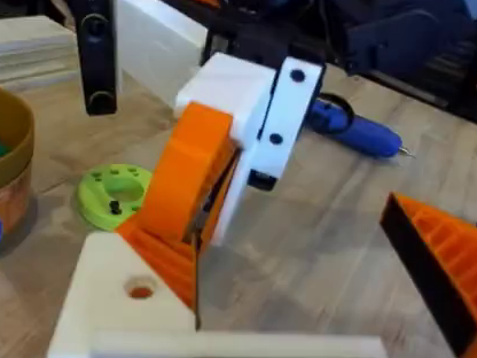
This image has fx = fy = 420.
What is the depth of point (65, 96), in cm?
57.4
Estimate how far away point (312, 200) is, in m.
0.500
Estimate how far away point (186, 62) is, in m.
0.266
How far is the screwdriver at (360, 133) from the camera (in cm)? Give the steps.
Physical span ≈ 4.6 cm
Edge pixels: (354, 148), (368, 119)
Span in the image = √((368 - 354)² + (148 - 119)²) = 32 px
Depth = focal length × physical span / span in the image = 420 × 4.6 / 32 = 60.4 cm
